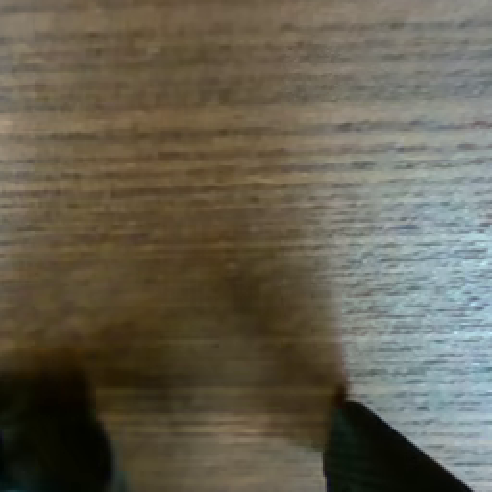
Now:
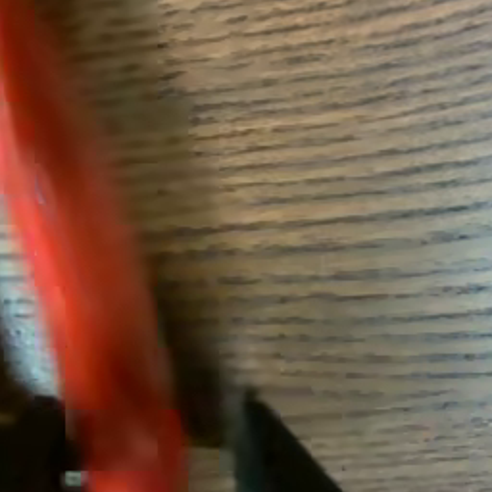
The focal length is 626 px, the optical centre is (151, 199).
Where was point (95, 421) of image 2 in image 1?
moved
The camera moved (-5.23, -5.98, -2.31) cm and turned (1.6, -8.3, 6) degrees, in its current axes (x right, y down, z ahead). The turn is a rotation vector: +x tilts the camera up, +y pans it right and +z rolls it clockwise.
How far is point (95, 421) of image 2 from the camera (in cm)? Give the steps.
Match in image 1: it moved, so can't triangulate
Depth ≈ 8.0 cm
